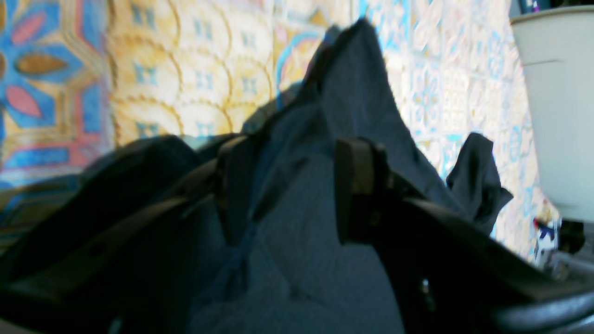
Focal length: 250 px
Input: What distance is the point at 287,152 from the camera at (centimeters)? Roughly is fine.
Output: It's about 17 centimetres away.
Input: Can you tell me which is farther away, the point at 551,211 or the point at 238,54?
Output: The point at 551,211 is farther.
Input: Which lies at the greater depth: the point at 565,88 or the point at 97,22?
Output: The point at 565,88 sits farther back.
